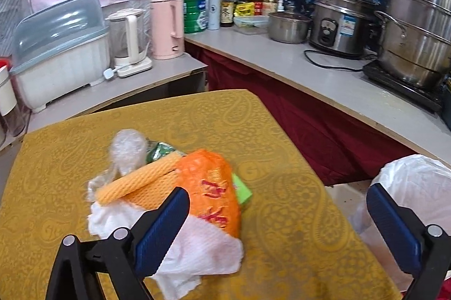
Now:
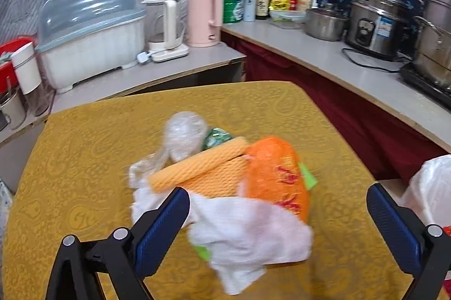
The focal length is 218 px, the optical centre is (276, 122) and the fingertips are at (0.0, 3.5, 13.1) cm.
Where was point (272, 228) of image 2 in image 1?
[197, 241]
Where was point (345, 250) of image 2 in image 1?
[284, 263]
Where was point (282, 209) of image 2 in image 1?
[206, 222]
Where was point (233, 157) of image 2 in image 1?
[169, 171]
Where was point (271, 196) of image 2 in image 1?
[195, 210]
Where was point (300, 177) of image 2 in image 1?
[229, 189]
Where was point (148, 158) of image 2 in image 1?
[104, 173]
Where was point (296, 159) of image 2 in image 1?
[226, 171]
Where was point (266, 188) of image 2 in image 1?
[191, 202]
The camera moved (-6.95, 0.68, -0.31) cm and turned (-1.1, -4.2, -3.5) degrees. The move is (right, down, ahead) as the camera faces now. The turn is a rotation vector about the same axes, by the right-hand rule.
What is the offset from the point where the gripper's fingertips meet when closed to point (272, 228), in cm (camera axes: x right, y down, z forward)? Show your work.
Same point in image 1: (197, 241)
Lens distortion: too large to triangulate
Estimated depth ≈ 19.7 cm
Right of the camera ≈ -0.4 cm
Down from the camera ≈ 10.5 cm
Offset = (right, down, depth) - fingertips = (-0.4, 10.5, 19.7) - (0.0, 3.5, 13.1) = (-0.4, 7.0, 6.6) cm
Between the fingers? no
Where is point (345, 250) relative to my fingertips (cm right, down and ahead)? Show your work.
Same point in image 1: (284, 263)
Lens distortion: too large to triangulate
Estimated depth ≈ 22.7 cm
Right of the camera ≈ 8.6 cm
Down from the camera ≈ 15.9 cm
Offset = (right, down, depth) - fingertips = (8.6, 15.9, 22.7) - (0.0, 3.5, 13.1) = (8.6, 12.4, 9.6) cm
Between the fingers? no
